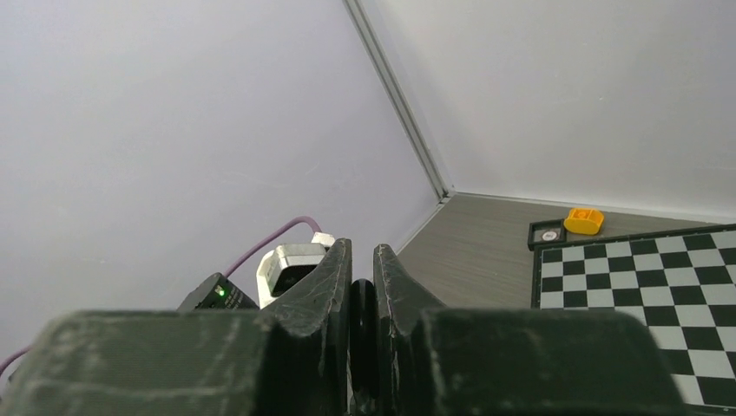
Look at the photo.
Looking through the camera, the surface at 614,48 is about 59.2cm away.
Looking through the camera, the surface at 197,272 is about 75.8cm away.
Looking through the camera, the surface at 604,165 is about 72.1cm away.
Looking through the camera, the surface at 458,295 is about 76.9cm away.
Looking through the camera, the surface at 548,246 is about 73.5cm away.
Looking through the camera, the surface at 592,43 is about 60.9cm away.
